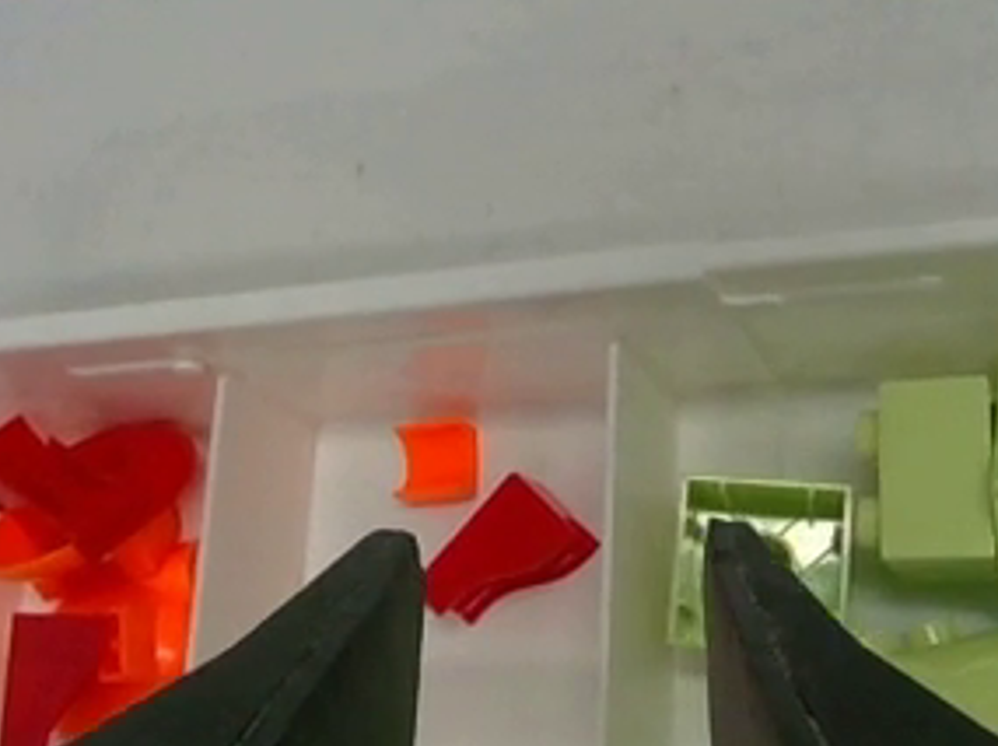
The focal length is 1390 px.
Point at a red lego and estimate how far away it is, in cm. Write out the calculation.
Pixel: (520, 541)
Edge pixels: (452, 612), (558, 505)
Span in the image = √((558 − 452)² + (612 − 505)²) = 151 px
Actual span ≈ 3.0 cm
Distance from the camera = focal length × actual span ÷ span in the image = 1390 × 3.0 ÷ 151 = 27.6 cm
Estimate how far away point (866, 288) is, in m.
0.234
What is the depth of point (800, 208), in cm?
29.4
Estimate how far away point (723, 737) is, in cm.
12.7
